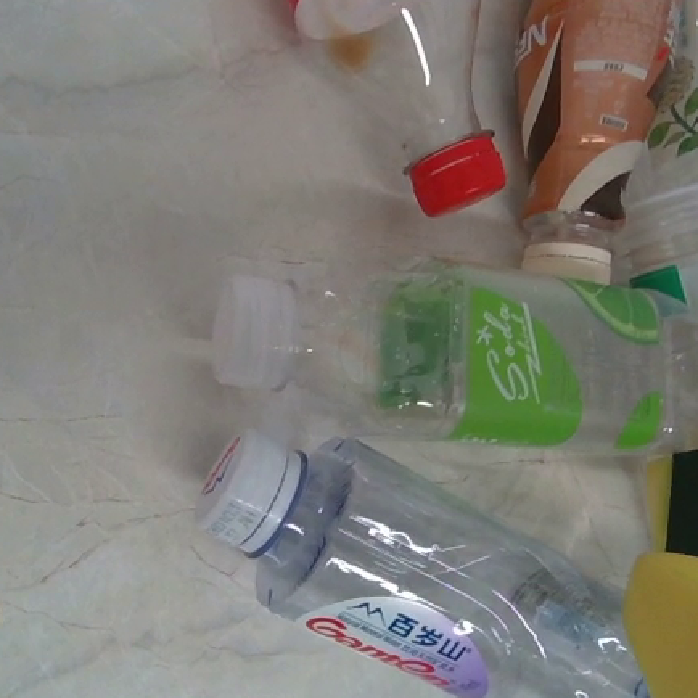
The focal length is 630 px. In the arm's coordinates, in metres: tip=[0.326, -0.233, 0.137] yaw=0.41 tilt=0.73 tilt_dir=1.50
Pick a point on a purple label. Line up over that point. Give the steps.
Purple label: at (451, 658)
Spot straight below the gripper: (166, 523)
Gap right in the image ≈ 0.069 m
Gap up in the image ≈ -0.033 m
Image right, in the arm's axes = (cos(yaw), sin(yaw)) = (cos(0.41), sin(0.41)) = (0.917, 0.399)
Image up, in the arm's axes = (-sin(yaw), cos(yaw)) = (-0.399, 0.917)
Move = gap right × image right + gap up × image up = 0.069 × (0.917, 0.399) + (-0.033) × (-0.399, 0.917) = (0.076, -0.003) m
New position = tip + move = (0.326, -0.233) + (0.076, -0.003) = (0.402, -0.236) m
Distance to move = √(0.076² + (-0.003)²) = 0.076 m
Lined up before the move (within 0.02 m)? 0.076 ≥ 0.02, so no
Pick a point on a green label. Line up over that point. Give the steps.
Green label: at (521, 362)
Spot straight below the gripper: (166, 523)
Gap right in the image ≈ 0.089 m
Gap up in the image ≈ 0.047 m
Image right, in the arm's axes = (cos(yaw), sin(yaw)) = (cos(0.41), sin(0.41)) = (0.917, 0.399)
Image up, in the arm's axes = (-sin(yaw), cos(yaw)) = (-0.399, 0.917)
Move = gap right × image right + gap up × image up = 0.089 × (0.917, 0.399) + 0.047 × (-0.399, 0.917) = (0.063, 0.079) m
New position = tip + move = (0.326, -0.233) + (0.063, 0.079) = (0.389, -0.154) m
Distance to move = √(0.063² + 0.079²) = 0.101 m
Lined up before the move (within 0.02 m)? 0.101 ≥ 0.02, so no
